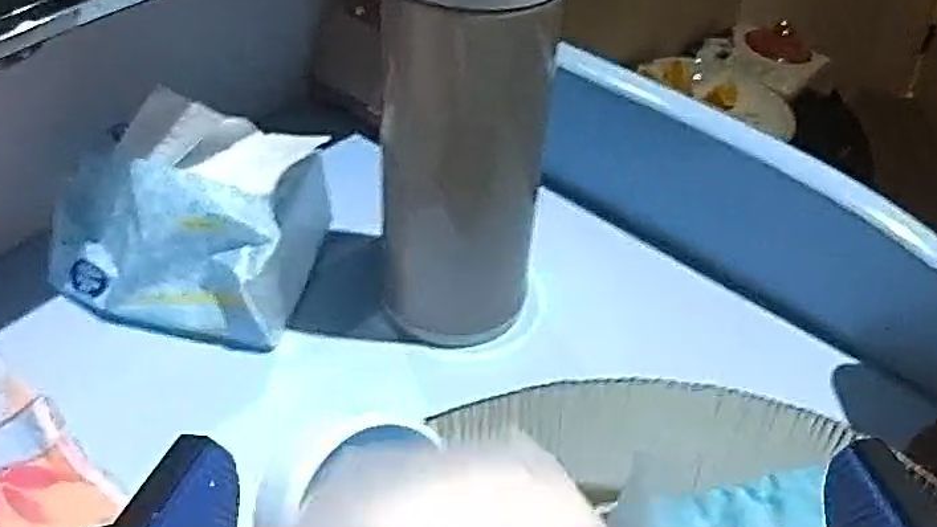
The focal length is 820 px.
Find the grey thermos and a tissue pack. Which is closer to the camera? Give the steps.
Grey thermos: pixel (475, 106), depth ≈ 30.1 cm
Tissue pack: pixel (188, 225), depth ≈ 34.3 cm
Compare the depths: 30.1 < 34.3
Closer: grey thermos
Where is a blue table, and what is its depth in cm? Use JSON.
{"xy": [665, 186], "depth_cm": 43.7}
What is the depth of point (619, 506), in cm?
29.5
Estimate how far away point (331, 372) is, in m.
0.358
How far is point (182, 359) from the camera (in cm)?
34.9
